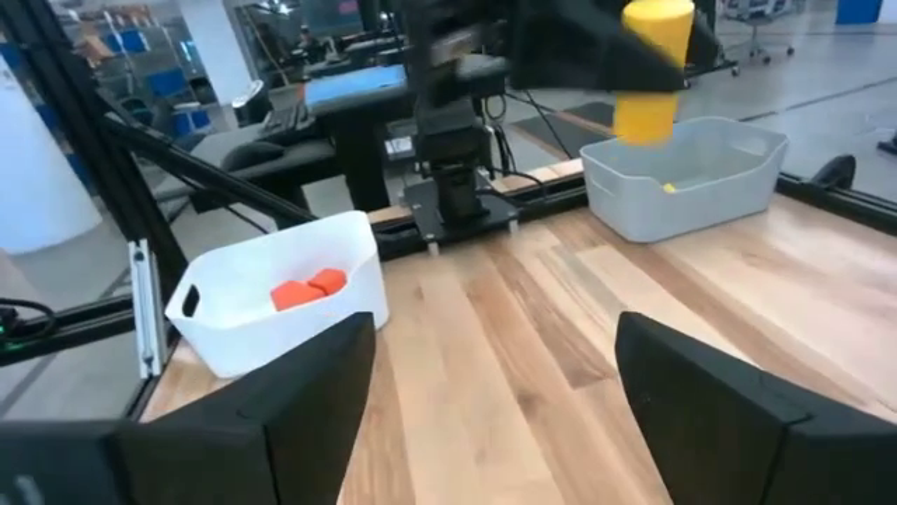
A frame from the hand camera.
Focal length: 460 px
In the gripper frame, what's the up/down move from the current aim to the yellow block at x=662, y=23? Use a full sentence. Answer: The up/down move of the end effector in its own frame that lines it up with the yellow block at x=662, y=23 is 0.081 metres up.
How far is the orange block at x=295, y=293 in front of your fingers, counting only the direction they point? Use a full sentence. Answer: Looking down the gripper's axis, the fingertips are behind the orange block at x=295, y=293 by 0.345 metres.
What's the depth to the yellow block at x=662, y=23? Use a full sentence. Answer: Relative to the camera, the yellow block at x=662, y=23 sits at a depth of 0.195 metres.
